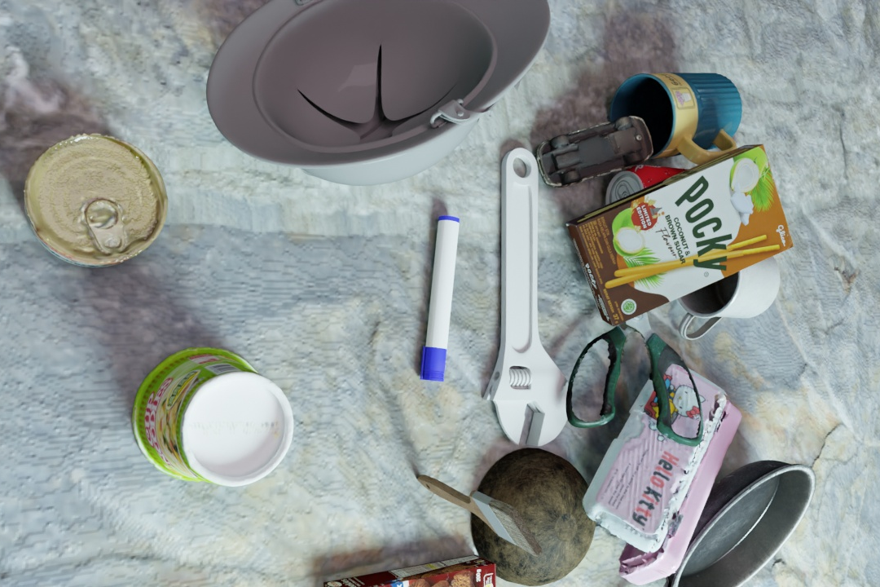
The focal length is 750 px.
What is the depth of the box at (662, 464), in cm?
70.6
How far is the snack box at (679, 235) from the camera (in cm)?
69.2
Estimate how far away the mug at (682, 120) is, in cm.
74.3
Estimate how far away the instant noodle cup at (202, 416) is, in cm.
50.4
